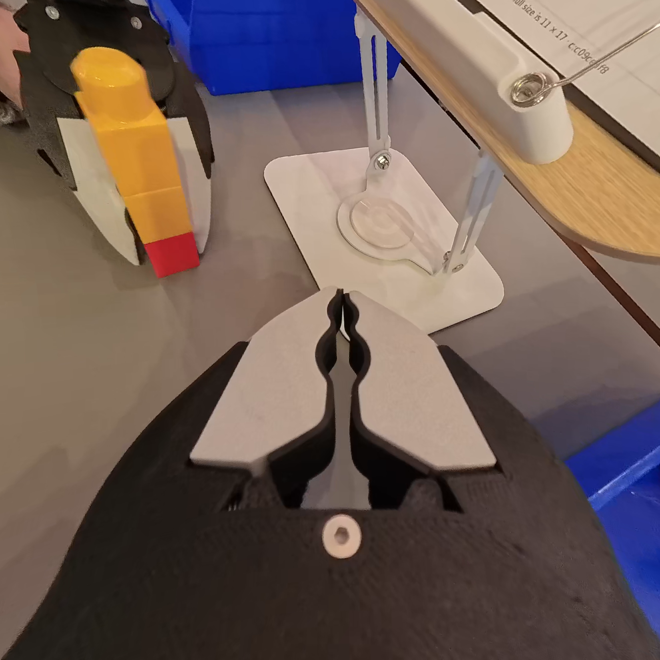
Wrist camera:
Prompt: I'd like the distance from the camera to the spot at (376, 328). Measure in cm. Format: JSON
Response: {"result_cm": 10.3}

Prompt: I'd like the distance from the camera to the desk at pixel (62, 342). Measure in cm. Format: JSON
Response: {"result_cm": 21.2}

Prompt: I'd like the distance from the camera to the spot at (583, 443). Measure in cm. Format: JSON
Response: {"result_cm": 23.9}

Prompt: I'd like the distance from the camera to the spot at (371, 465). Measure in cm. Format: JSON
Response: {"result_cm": 7.5}

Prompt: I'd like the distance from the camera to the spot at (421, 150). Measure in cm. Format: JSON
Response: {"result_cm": 37.3}

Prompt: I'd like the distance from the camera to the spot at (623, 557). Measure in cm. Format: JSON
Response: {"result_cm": 20.6}

